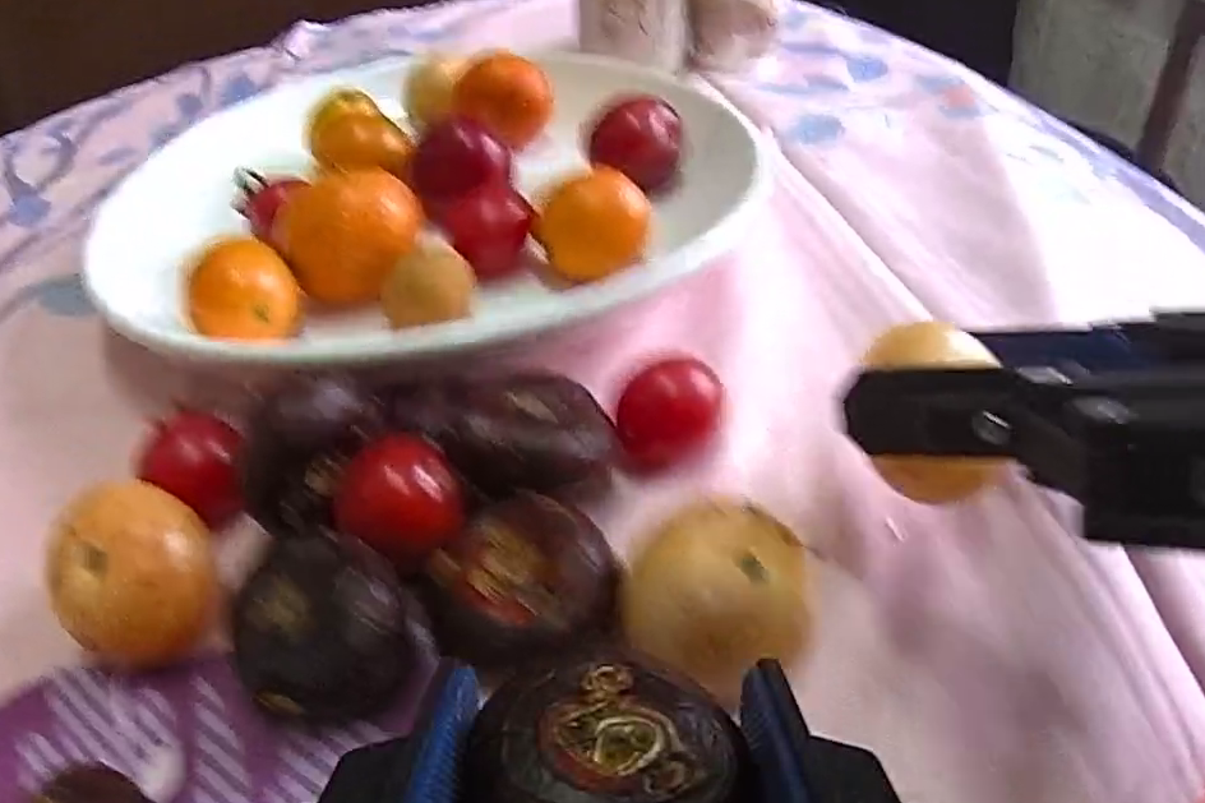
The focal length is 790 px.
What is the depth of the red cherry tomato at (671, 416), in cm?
20.2
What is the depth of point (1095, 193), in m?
0.32
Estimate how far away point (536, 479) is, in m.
0.18
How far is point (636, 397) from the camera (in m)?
0.20
